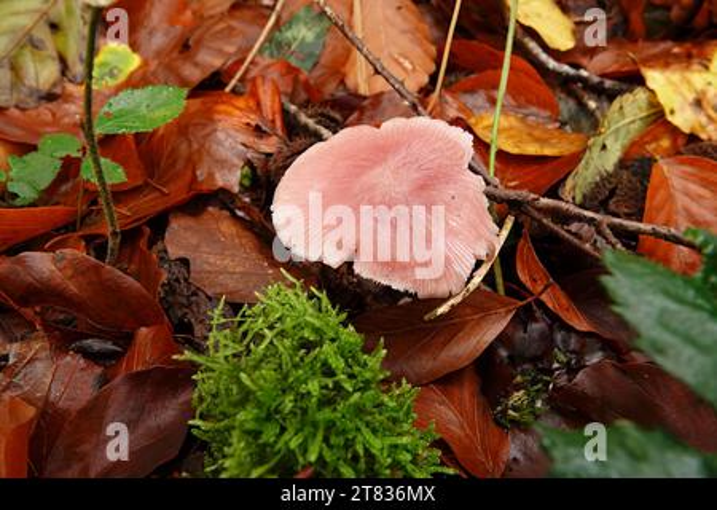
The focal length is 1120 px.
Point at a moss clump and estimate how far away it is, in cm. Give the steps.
Location: (301, 396)
Opposite edges: (187, 354), (438, 459)
Size in the image = √((438 − 187)² + (459 − 354)²) = 272 px
Physical size ≈ 7.8 cm
Depth = focal length × physical size ÷ size in the image = 1120 × 7.8 ÷ 272 = 32.1 cm
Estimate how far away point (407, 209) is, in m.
0.356
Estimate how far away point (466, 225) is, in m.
0.356
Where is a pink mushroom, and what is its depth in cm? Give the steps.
Location: (389, 206)
Opposite edges: (276, 190), (494, 223)
Size in the image = √((494 − 276)² + (223 − 190)²) = 220 px
Physical size ≈ 7.1 cm
Depth = focal length × physical size ÷ size in the image = 1120 × 7.1 ÷ 220 = 36.1 cm
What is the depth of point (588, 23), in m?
0.462
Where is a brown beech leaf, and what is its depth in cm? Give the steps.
Location: (435, 335)
Opposite edges: (370, 343), (520, 305)
Size in the image = √((520 − 370)² + (343 − 305)²) = 155 px
Physical size ≈ 5.0 cm
Depth = focal length × physical size ÷ size in the image = 1120 × 5.0 ÷ 155 = 36.1 cm
